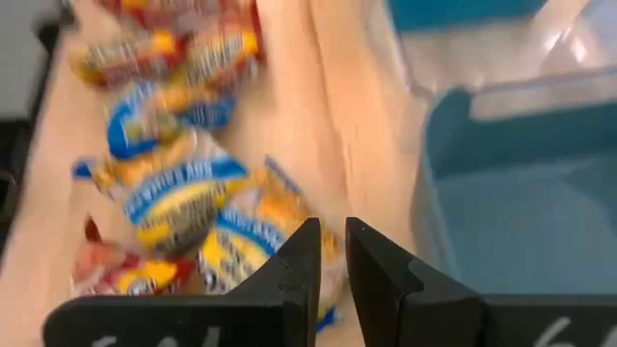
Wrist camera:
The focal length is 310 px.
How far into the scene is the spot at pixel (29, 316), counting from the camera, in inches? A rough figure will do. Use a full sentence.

The spot at pixel (29, 316) is at a depth of 11 in.

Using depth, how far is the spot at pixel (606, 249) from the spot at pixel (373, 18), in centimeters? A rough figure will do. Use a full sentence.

Going straight from the spot at pixel (606, 249) to the spot at pixel (373, 18) covers 31 cm.

